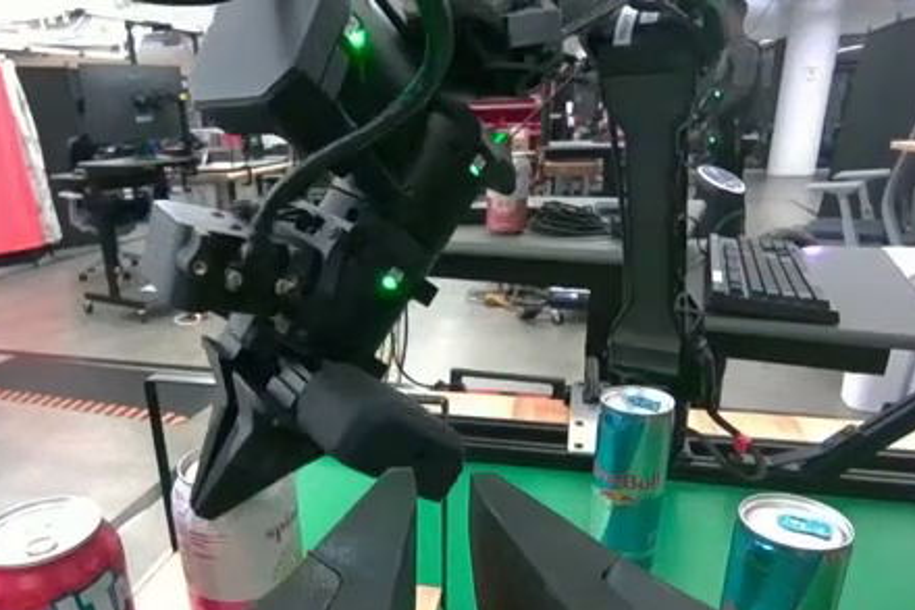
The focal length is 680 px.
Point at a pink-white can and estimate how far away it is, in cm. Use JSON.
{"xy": [231, 573], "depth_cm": 37.0}
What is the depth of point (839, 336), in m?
0.829
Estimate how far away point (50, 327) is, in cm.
404.6
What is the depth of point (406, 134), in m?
0.267
